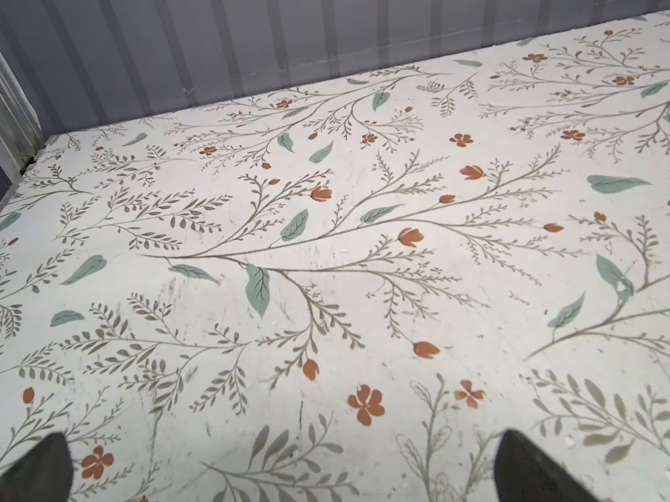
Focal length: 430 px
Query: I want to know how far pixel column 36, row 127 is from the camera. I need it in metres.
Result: 0.458
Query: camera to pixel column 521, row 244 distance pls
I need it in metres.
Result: 0.260
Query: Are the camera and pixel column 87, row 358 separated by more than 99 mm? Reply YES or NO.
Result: YES.
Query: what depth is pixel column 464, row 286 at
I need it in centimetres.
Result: 24.5
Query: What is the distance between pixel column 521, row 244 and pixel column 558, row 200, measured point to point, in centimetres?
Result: 4.6
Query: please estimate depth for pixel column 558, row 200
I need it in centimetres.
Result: 28.2
